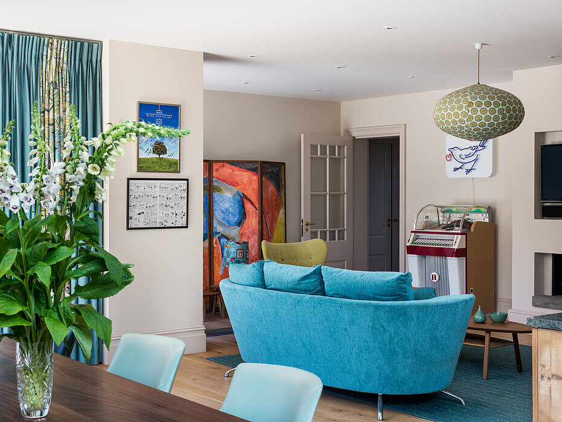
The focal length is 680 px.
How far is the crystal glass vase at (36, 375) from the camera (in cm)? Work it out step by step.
Edge pixels: (34, 342), (34, 418)
Real span ≈ 19.1 cm
Span in pixels = 418 - 342 = 76 px
Distance = focal length × real span / span in pixels = 680 × 19.1 / 76 = 170.9 cm
